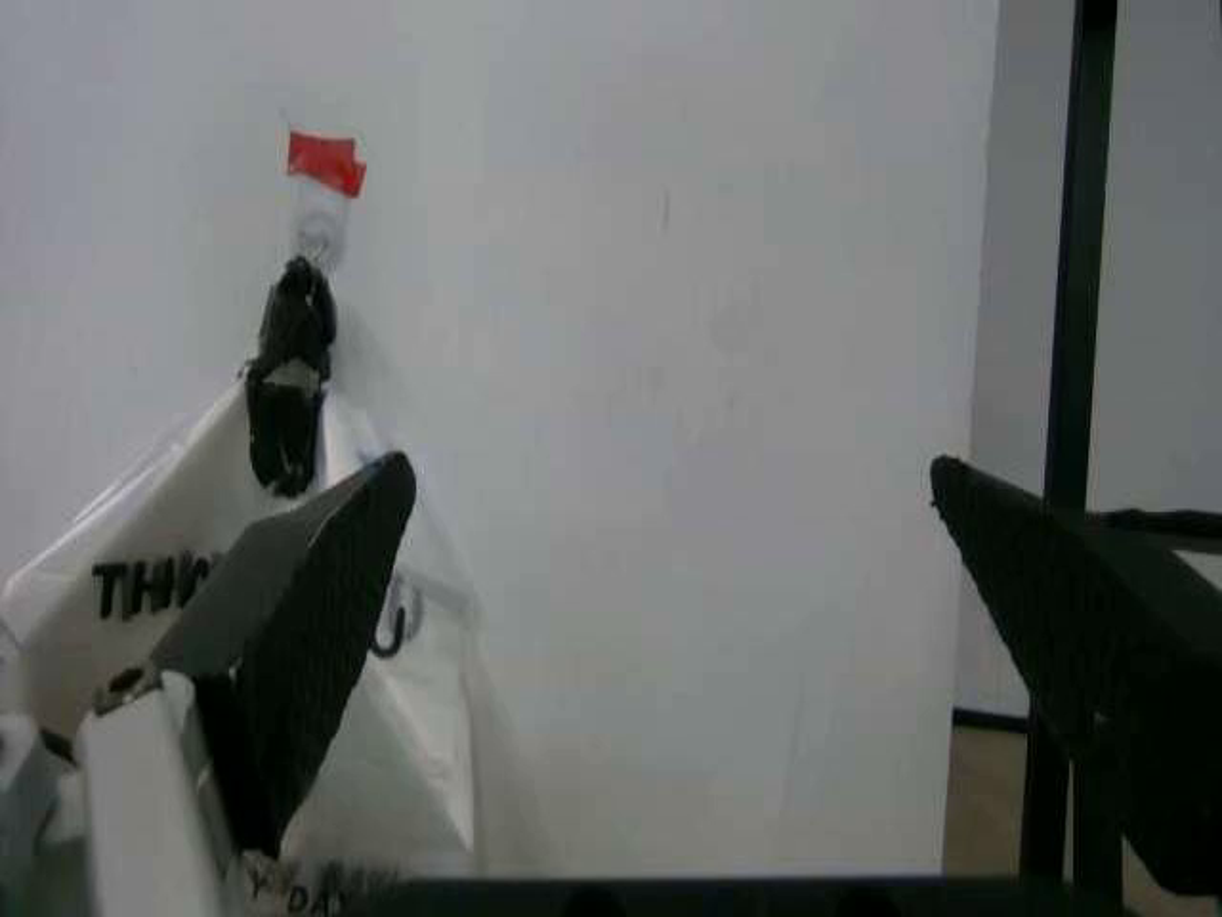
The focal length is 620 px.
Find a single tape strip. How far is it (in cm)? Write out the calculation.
Location: (325, 161)
Edges: (287, 158), (366, 170)
Apparent span = √((366 - 287)² + (170 - 158)²) = 80 px
Actual span ≈ 6.1 cm
Distance from the camera = focal length × actual span / apparent span = 620 × 6.1 / 80 = 47.3 cm
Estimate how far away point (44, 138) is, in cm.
46.9
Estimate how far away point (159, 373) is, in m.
0.461
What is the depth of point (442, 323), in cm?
46.7
